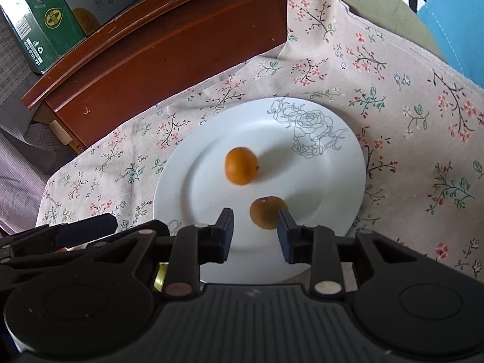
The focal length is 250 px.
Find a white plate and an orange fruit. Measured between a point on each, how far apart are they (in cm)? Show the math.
White plate: pixel (312, 164), depth ≈ 22.5 cm
Orange fruit: pixel (242, 163), depth ≈ 22.2 cm
Offset in the image plane ≈ 6.3 cm
Depth offset = 22.5 - 22.2 = 0.3 cm
Total distance = sqrt(offset in the image plane^2 + depth offset^2) = sqrt(6.3^2 + 0.3^2) = 6.3 cm
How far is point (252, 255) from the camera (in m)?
0.187
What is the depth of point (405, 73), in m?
0.181
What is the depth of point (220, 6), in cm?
29.5
